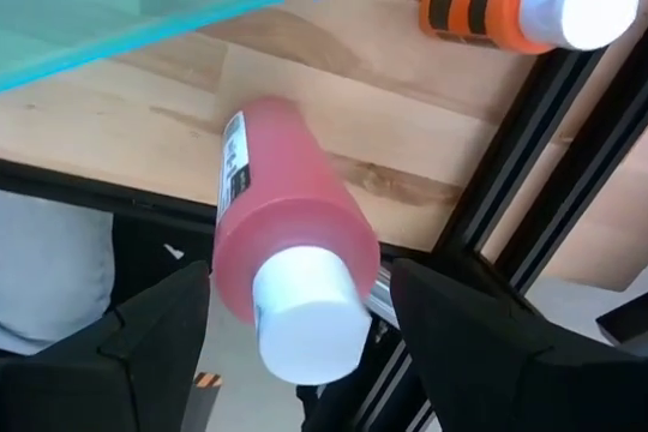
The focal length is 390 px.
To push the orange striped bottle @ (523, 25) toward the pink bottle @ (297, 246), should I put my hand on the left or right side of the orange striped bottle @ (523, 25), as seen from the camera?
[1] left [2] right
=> 2
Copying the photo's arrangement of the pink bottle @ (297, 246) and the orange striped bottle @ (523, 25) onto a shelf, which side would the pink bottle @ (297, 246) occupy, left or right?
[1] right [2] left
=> 2
